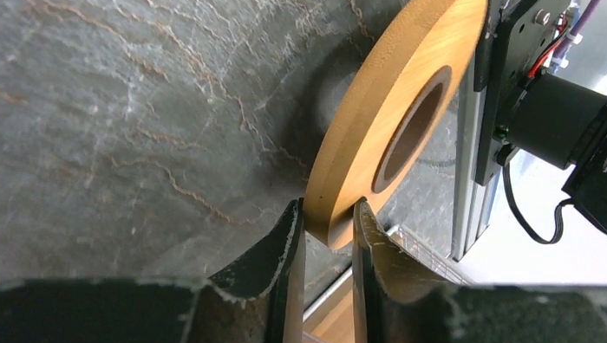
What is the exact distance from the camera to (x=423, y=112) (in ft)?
0.54

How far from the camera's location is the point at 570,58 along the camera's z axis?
0.37 metres

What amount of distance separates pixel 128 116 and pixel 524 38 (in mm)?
254

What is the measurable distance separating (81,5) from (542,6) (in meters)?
0.27

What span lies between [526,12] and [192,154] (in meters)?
0.22

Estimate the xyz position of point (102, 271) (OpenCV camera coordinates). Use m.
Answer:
(-0.065, 0.033, 0.128)

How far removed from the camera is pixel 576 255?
502 millimetres

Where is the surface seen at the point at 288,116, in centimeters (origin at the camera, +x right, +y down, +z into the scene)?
(-0.6, -2.1, 14.6)

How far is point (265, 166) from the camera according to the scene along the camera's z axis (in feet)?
0.50

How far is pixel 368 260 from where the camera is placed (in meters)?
0.09

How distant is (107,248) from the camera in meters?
0.12

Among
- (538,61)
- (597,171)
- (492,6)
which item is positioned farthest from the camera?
(538,61)

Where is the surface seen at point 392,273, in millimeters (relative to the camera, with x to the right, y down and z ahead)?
(19, 21, 77)

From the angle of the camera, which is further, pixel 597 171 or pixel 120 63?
pixel 597 171

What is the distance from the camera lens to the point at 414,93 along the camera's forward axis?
131 mm

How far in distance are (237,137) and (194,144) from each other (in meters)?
0.02

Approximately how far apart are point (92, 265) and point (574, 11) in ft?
1.24

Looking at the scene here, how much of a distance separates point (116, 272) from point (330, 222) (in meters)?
0.08

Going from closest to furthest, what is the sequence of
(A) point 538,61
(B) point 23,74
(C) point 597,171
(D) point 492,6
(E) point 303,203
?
1. (B) point 23,74
2. (E) point 303,203
3. (D) point 492,6
4. (C) point 597,171
5. (A) point 538,61

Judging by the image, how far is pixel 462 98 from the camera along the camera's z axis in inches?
10.06

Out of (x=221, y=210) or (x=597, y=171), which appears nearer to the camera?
(x=221, y=210)

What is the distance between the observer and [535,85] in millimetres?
267

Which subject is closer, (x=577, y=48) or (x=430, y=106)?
(x=430, y=106)
